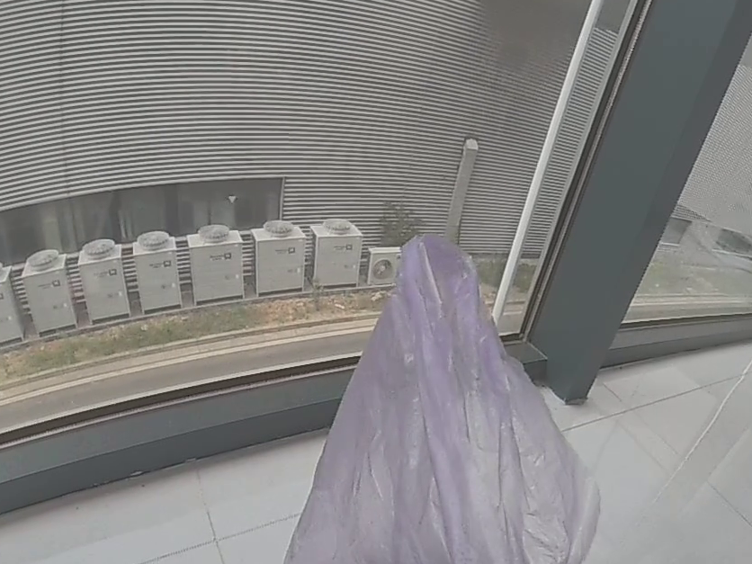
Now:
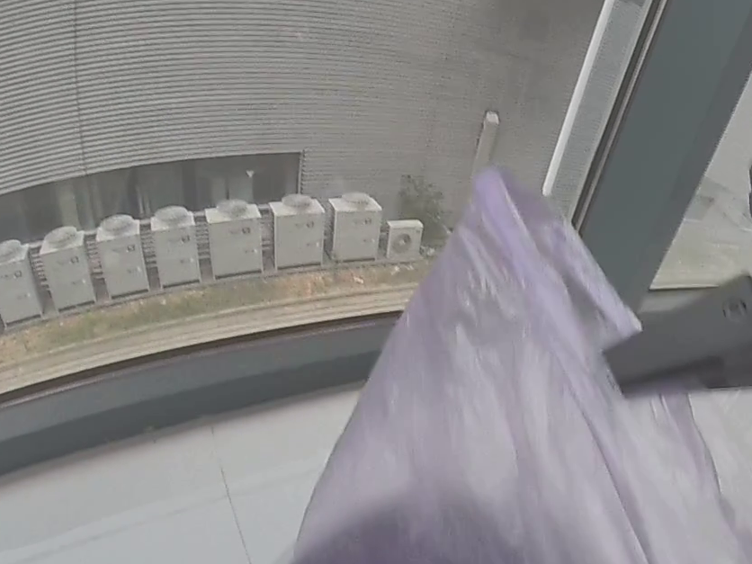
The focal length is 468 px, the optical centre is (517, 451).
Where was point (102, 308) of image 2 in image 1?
[82, 333]
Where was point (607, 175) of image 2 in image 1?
[582, 203]
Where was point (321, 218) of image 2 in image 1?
[302, 244]
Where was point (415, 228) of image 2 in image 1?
[395, 255]
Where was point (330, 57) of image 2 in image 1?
[311, 89]
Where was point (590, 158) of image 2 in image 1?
[566, 186]
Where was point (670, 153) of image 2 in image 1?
[643, 183]
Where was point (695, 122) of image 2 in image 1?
[668, 154]
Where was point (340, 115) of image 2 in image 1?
[320, 147]
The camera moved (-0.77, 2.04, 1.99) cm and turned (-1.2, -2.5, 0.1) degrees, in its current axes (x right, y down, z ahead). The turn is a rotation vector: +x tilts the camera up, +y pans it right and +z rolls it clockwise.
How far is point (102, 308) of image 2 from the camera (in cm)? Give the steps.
In image 1: (82, 333)
Lens distortion: too large to triangulate
Estimated depth ≈ 44.2 cm
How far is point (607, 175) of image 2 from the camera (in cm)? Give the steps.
In image 1: (582, 203)
Lens distortion: too large to triangulate
Estimated depth ≈ 70.4 cm
